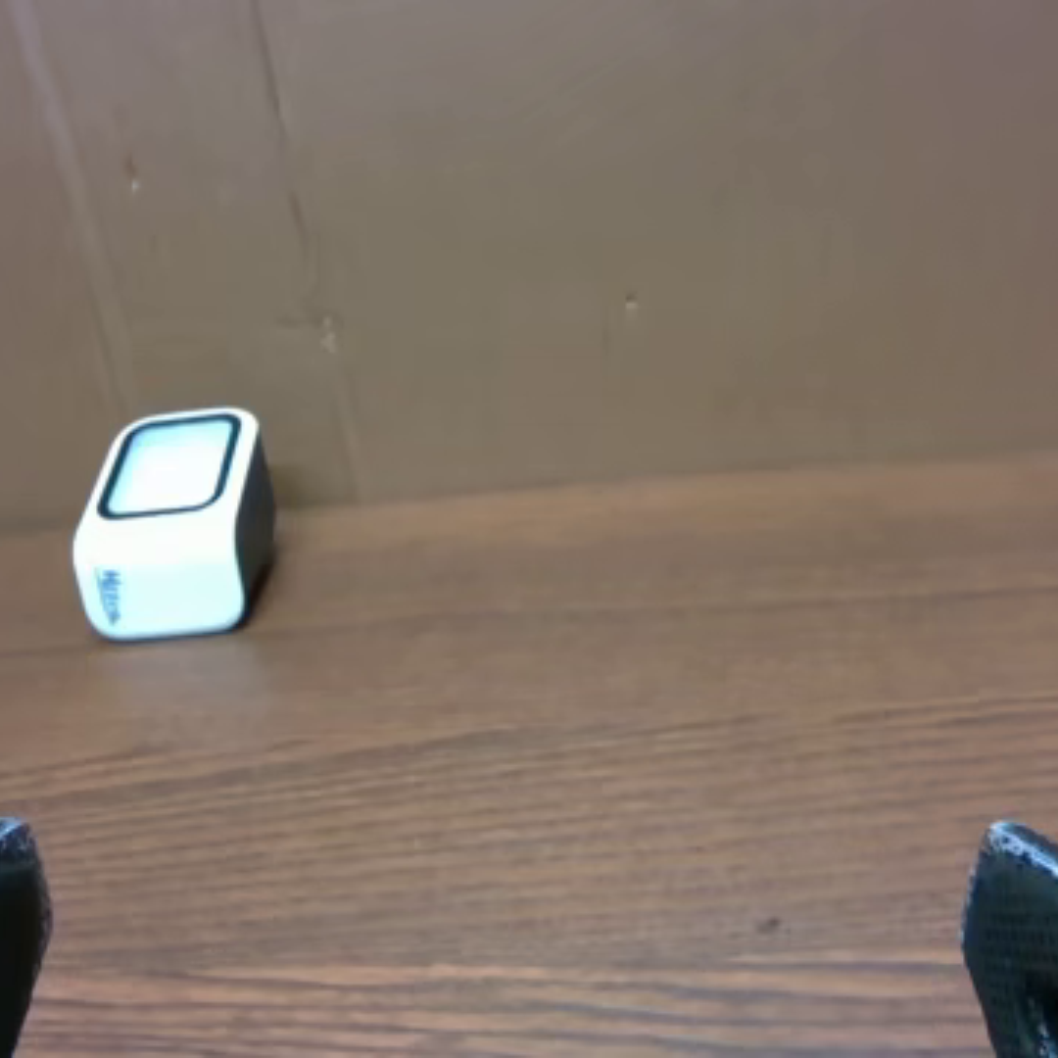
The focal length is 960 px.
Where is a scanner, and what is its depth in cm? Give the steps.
Location: (180, 527)
Edge pixels: (77, 524), (271, 524)
Size in the image = 271 - 77 = 194 px
Actual size ≈ 10.3 cm
Distance = focal length × actual size / size in the image = 960 × 10.3 / 194 = 51.0 cm
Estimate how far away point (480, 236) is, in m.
0.58
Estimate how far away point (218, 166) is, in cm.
57.3
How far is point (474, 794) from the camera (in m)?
0.37
